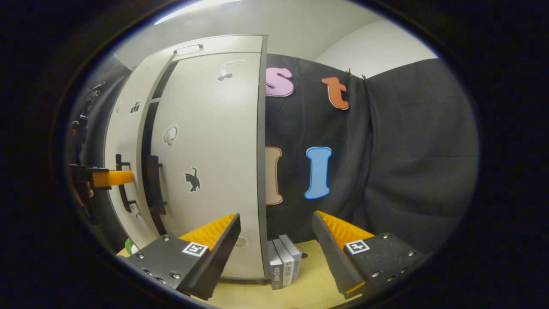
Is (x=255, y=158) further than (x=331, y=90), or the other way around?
(x=331, y=90)

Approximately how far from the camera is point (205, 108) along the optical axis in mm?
243

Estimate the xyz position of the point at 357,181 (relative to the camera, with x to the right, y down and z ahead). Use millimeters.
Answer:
(477, 160, 687)

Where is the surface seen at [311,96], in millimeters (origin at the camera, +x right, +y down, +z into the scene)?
(188, -358, 635)

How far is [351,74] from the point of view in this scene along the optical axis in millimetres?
746

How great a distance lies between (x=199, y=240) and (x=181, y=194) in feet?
0.663

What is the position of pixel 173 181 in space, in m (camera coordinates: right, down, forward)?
(-0.211, 0.056, 0.225)

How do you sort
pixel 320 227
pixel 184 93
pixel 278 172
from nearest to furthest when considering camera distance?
pixel 320 227 < pixel 184 93 < pixel 278 172

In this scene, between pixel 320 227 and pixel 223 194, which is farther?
pixel 223 194

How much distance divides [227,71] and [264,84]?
0.106 m

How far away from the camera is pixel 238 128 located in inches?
10.18

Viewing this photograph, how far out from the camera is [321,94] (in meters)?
0.650

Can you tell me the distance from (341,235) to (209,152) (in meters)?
0.255

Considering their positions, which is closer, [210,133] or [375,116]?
[210,133]

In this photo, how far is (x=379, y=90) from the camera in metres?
0.644

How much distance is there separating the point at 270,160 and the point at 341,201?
48.9 cm

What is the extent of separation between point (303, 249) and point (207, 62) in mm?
1019

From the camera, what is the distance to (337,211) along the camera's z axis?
70.1cm

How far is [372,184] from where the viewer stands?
2.178 ft

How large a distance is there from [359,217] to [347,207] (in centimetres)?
17.5

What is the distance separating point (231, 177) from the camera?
0.835 feet

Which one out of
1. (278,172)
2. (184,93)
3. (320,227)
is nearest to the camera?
(320,227)

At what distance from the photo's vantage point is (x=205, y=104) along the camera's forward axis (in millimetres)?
244
